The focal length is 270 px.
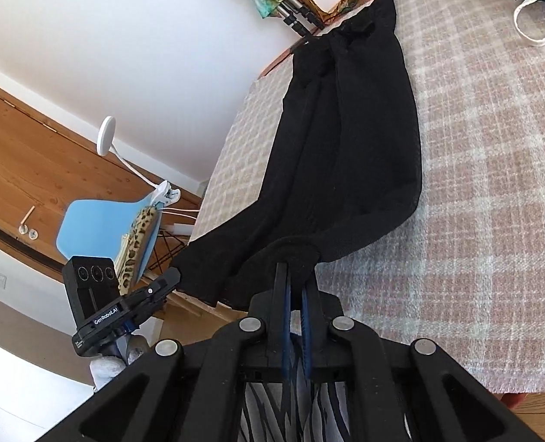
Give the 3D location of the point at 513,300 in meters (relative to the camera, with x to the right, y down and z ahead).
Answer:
(0.126, 0.044, 0.097)

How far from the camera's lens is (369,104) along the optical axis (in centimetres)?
24.8

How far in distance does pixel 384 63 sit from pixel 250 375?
0.320 m

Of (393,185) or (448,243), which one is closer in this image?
(448,243)

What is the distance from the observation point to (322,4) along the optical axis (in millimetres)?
476

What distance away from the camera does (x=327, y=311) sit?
0.093 metres

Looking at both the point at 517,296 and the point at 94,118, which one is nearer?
the point at 517,296

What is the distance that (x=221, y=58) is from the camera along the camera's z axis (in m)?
0.730

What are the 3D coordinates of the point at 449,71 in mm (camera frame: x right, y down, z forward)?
(174, -149, 198)

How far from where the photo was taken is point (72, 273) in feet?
0.790

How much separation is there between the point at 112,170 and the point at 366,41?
1601 millimetres

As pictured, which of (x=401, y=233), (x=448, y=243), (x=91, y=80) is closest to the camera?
(x=448, y=243)

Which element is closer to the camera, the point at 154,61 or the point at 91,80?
the point at 154,61

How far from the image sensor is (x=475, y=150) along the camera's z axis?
153 millimetres

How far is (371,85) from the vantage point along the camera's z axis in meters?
0.258

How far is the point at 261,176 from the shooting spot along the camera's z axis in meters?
0.429

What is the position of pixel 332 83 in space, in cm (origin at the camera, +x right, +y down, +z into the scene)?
(8.2, -19.4, 34.1)

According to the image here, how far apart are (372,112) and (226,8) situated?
58.1 centimetres

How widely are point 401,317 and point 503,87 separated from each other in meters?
0.206

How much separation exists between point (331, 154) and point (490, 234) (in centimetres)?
19.7

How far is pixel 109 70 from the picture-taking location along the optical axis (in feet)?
2.771

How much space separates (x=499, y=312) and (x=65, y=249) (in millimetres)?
1277

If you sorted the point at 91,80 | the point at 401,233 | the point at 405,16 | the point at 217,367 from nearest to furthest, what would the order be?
the point at 217,367
the point at 401,233
the point at 405,16
the point at 91,80
